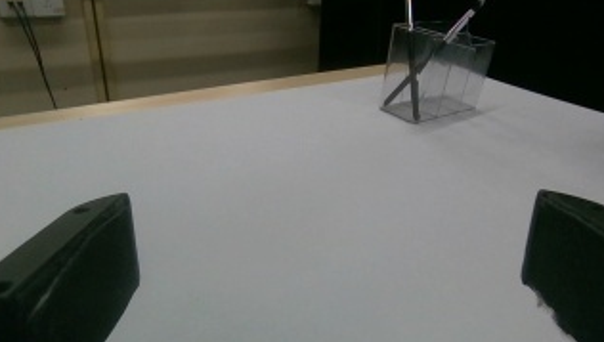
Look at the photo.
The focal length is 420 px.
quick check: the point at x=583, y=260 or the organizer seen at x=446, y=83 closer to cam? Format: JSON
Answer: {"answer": "point at x=583, y=260"}
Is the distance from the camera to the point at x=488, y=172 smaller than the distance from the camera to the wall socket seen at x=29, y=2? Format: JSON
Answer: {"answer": true}
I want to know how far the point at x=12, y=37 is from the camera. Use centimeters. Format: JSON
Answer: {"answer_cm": 121.4}
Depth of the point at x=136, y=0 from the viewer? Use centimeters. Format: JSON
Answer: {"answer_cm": 141.1}
